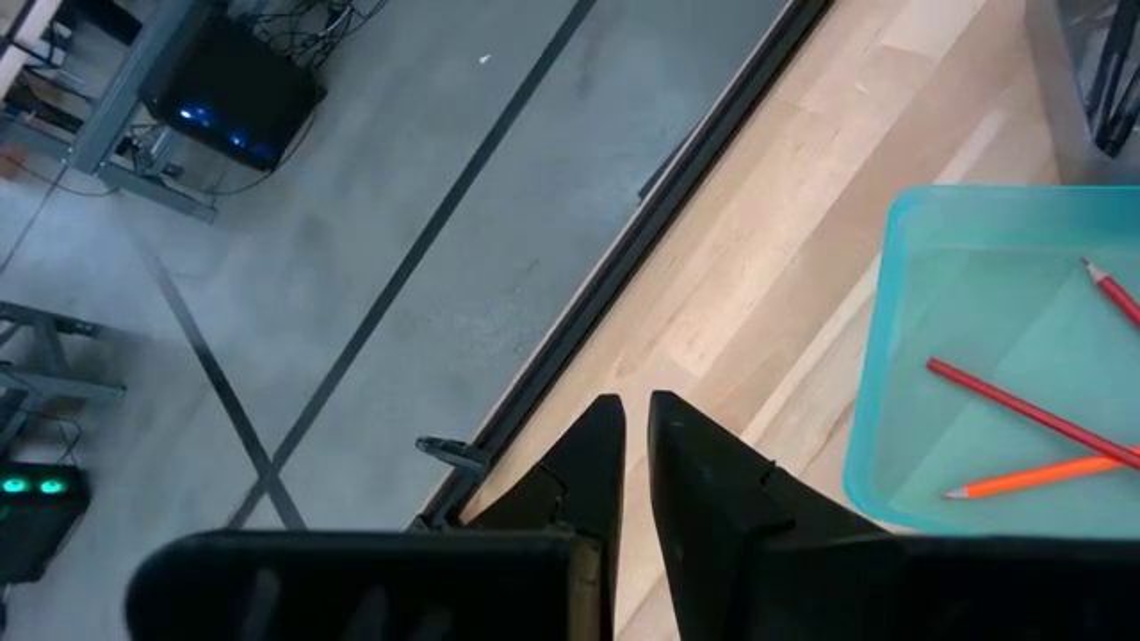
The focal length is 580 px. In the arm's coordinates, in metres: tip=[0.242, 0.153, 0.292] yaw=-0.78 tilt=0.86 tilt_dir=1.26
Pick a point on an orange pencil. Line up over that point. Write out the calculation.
Orange pencil: at (1087, 465)
Going straight down, the gripper lands at: (819, 523)
Error right in the picture ~ 0.140 m
Error up in the picture ~ 0.025 m
Picture right, in the arm's axes = (cos(yaw), sin(yaw)) = (cos(-0.78), sin(-0.78)) = (0.711, -0.703)
Picture up, in the arm's axes = (-sin(yaw), cos(yaw)) = (0.703, 0.711)
Move = error right * picture right + error up * picture up = 0.140 * (0.711, -0.703) + 0.025 * (0.703, 0.711) = (0.117, -0.081) m
New position = tip + move = (0.242, 0.153) + (0.117, -0.081) = (0.359, 0.072) m
Distance to move = sqrt(0.117**2 + (-0.081)**2) = 0.142 m
Lined up already (within 0.02 m)? 0.142 >= 0.02, so no
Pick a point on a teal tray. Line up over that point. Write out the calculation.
Teal tray: at (991, 303)
Going straight down, the gripper lands at: (819, 523)
Error right in the picture ~ 0.120 m
Error up in the picture ~ 0.125 m
Picture right, in the arm's axes = (cos(yaw), sin(yaw)) = (cos(-0.78), sin(-0.78)) = (0.711, -0.703)
Picture up, in the arm's axes = (-sin(yaw), cos(yaw)) = (0.703, 0.711)
Move = error right * picture right + error up * picture up = 0.120 * (0.711, -0.703) + 0.125 * (0.703, 0.711) = (0.173, 0.005) m
New position = tip + move = (0.242, 0.153) + (0.173, 0.005) = (0.415, 0.158) m
Distance to move = sqrt(0.173**2 + 0.005**2) = 0.173 m
Lined up already (within 0.02 m)? 0.173 >= 0.02, so no
